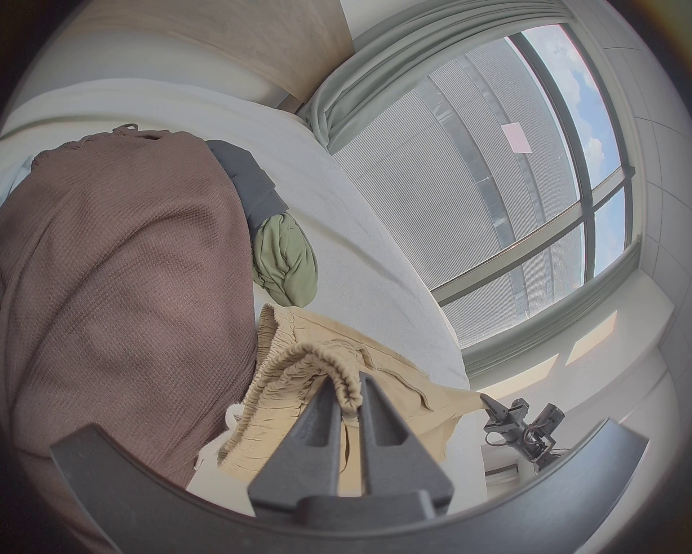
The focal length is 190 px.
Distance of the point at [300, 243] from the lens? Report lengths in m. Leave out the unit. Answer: 0.240
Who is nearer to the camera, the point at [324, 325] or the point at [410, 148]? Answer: point at [324, 325]
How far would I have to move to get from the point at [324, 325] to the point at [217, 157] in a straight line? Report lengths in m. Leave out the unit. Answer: 0.241
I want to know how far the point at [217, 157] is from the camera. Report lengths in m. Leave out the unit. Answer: 0.163
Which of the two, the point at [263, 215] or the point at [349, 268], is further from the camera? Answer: point at [349, 268]
